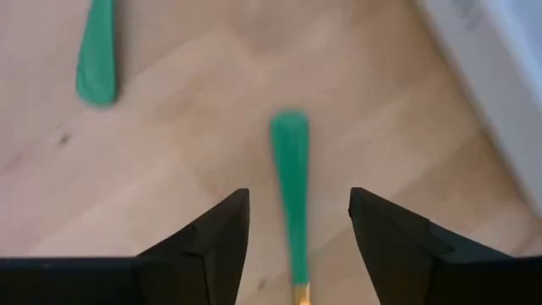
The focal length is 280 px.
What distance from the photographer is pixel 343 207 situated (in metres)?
0.154

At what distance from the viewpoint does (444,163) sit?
15.7cm

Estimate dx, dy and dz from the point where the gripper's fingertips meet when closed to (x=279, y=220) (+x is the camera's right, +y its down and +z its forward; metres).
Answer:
(-0.007, 0.017, 0.042)

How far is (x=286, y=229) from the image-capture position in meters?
0.152

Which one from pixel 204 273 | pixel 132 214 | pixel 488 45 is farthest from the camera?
pixel 132 214

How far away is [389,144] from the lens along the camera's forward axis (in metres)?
0.154

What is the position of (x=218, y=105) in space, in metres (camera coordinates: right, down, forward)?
(-0.030, -0.027, 0.147)

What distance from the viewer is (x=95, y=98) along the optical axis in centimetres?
14.2

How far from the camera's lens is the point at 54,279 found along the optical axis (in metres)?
0.035

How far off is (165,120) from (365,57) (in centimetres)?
11.5

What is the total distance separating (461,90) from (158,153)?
173 millimetres

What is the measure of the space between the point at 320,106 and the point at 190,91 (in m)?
0.071

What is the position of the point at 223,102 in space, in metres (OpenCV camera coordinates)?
(-0.027, -0.029, 0.147)

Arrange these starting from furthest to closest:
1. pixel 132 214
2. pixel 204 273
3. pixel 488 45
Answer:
pixel 132 214 → pixel 488 45 → pixel 204 273

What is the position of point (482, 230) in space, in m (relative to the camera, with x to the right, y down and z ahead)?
(0.123, 0.044, 0.160)

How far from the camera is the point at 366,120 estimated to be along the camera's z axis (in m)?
0.153

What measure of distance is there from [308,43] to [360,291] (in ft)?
0.469

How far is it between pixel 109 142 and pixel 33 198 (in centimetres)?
4.9

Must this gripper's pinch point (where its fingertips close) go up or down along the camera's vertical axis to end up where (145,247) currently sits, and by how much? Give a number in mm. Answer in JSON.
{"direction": "down", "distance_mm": 31}

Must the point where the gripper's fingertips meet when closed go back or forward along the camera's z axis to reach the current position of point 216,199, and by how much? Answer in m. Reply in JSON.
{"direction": "forward", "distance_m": 0.039}

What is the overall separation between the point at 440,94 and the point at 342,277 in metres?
0.118

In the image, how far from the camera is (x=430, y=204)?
15.7 cm

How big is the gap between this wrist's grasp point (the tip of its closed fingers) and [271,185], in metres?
0.043

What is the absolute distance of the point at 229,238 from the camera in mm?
77

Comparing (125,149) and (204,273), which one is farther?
(125,149)

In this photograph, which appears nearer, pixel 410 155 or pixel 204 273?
pixel 204 273
